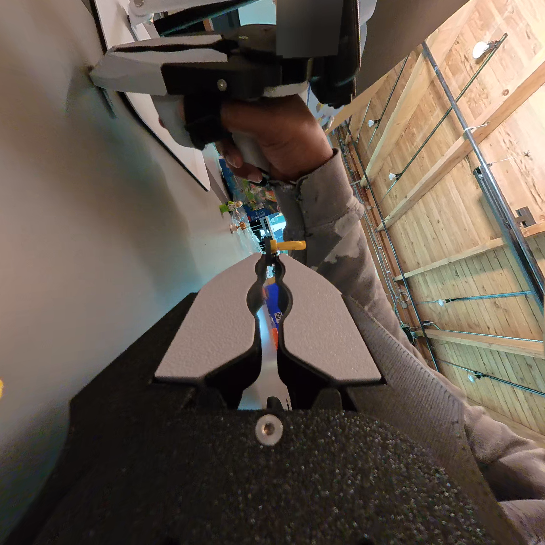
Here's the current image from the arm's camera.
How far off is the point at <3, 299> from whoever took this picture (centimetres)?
7.5 centimetres
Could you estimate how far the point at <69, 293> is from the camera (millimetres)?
97 millimetres
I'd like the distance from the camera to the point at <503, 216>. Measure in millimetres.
2269 millimetres
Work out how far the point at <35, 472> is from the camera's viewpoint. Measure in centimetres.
7.1 centimetres
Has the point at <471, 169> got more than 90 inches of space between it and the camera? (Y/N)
Y
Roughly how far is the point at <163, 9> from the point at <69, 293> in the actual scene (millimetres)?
292 millimetres
